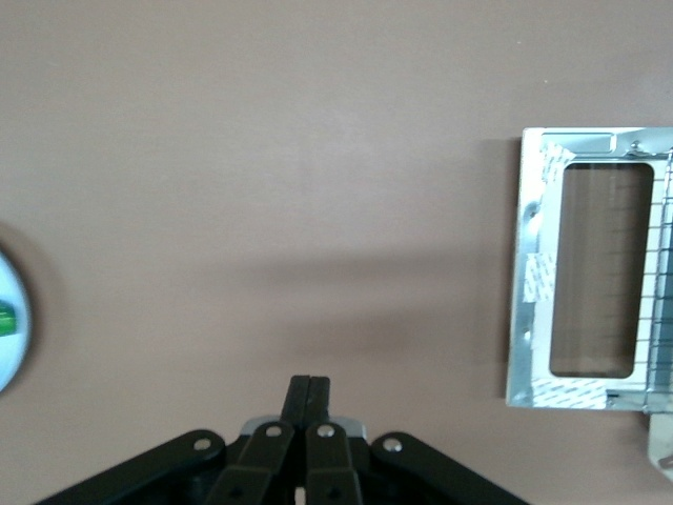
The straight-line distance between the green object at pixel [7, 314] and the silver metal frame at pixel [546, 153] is 588 mm.
